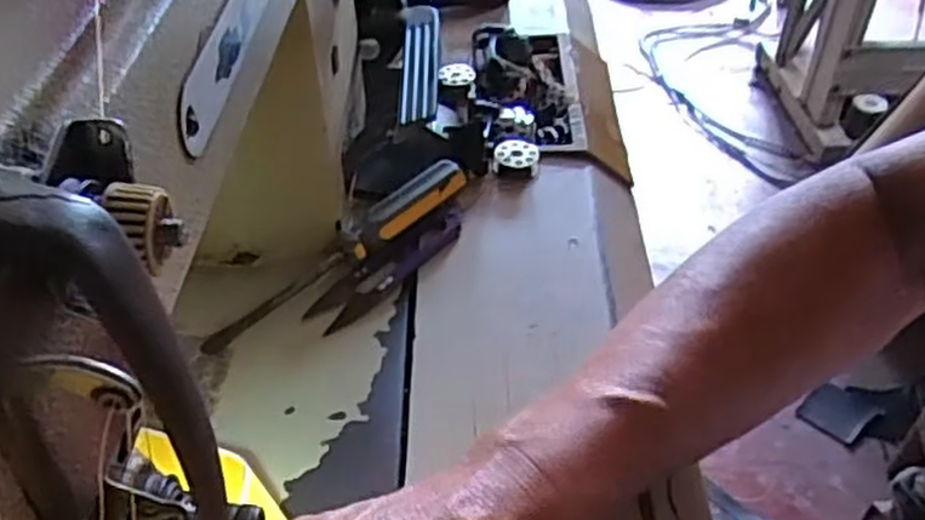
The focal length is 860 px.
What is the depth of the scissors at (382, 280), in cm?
43.2
